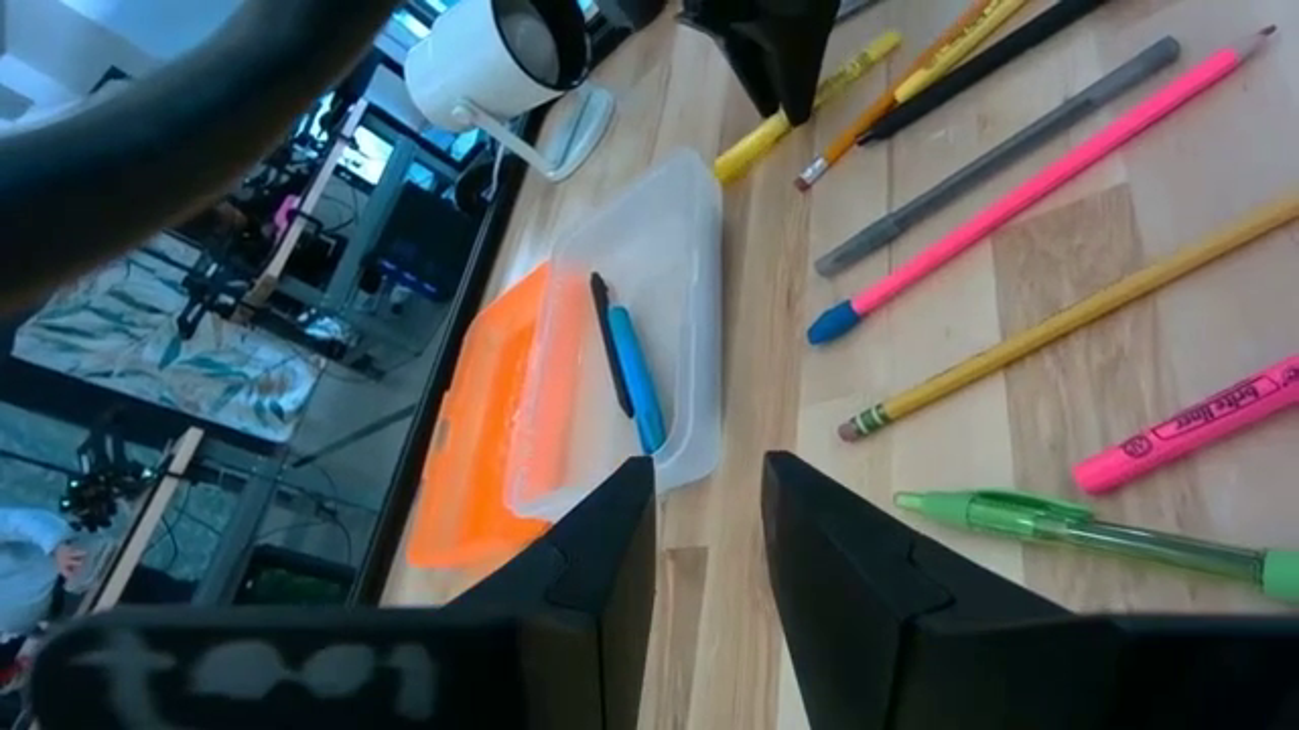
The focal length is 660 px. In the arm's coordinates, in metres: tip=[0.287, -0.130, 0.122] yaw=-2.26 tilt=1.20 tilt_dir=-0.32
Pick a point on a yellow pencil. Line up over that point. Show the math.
Yellow pencil: at (1058, 327)
Where the gripper would land: (1024, 665)
Error right in the picture ≈ 0.049 m
Error up in the picture ≈ 0.096 m
Picture right, in the arm's axes = (cos(yaw), sin(yaw)) = (cos(-2.26), sin(-2.26)) = (-0.636, -0.772)
Picture up, in the arm's axes = (-sin(yaw), cos(yaw)) = (0.772, -0.636)
Move = error right × picture right + error up × picture up = 0.049 × (-0.636, -0.772) + 0.096 × (0.772, -0.636) = (0.043, -0.099) m
Goal = tip + move = (0.287, -0.130) + (0.043, -0.099) = (0.330, -0.229) m
Distance to move = √(0.043² + (-0.099)²) = 0.108 m
Lined up already (within 0.02 m)? 0.108 ≥ 0.02, so no
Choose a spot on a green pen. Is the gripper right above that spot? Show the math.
Green pen: at (1017, 516)
Where the gripper would land: (1024, 665)
Error right in the picture ≈ 0.015 m
Error up in the picture ≈ 0.038 m
Picture right, in the arm's axes = (cos(yaw), sin(yaw)) = (cos(-2.26), sin(-2.26)) = (-0.636, -0.772)
Picture up, in the arm's axes = (-sin(yaw), cos(yaw)) = (0.772, -0.636)
Move = error right × picture right + error up × picture up = 0.015 × (-0.636, -0.772) + 0.038 × (0.772, -0.636) = (0.020, -0.036) m
Goal = tip + move = (0.287, -0.130) + (0.020, -0.036) = (0.307, -0.166) m
Distance to move = √(0.020² + (-0.036)²) = 0.041 m
Lined up (within 0.02 m)? 0.041 ≥ 0.02, so no
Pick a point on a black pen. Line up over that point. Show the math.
Black pen: at (597, 280)
Where the gripper would land: (1024, 665)
Error right in the picture ≈ -0.182 m
Error up in the picture ≈ 0.292 m
Picture right, in the arm's axes = (cos(yaw), sin(yaw)) = (cos(-2.26), sin(-2.26)) = (-0.636, -0.772)
Picture up, in the arm's axes = (-sin(yaw), cos(yaw)) = (0.772, -0.636)
Move = error right × picture right + error up × picture up = -0.182 × (-0.636, -0.772) + 0.292 × (0.772, -0.636) = (0.341, -0.045) m
Goal = tip + move = (0.287, -0.130) + (0.341, -0.045) = (0.628, -0.175) m
Distance to move = √(0.341² + (-0.045)²) = 0.344 m
Lined up already (within 0.02 m)? 0.344 ≥ 0.02, so no
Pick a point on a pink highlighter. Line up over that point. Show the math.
Pink highlighter: at (1233, 408)
Where the gripper would land: (1024, 665)
Error right in the picture ≈ 0.076 m
Error up in the picture ≈ 0.047 m
Picture right, in the arm's axes = (cos(yaw), sin(yaw)) = (cos(-2.26), sin(-2.26)) = (-0.636, -0.772)
Picture up, in the arm's axes = (-sin(yaw), cos(yaw)) = (0.772, -0.636)
Move = error right × picture right + error up × picture up = 0.076 × (-0.636, -0.772) + 0.047 × (0.772, -0.636) = (-0.012, -0.089) m
Goal = tip + move = (0.287, -0.130) + (-0.012, -0.089) = (0.275, -0.219) m
Distance to move = √((-0.012)² + (-0.089)²) = 0.090 m
Lined up already (within 0.02 m)? 0.090 ≥ 0.02, so no
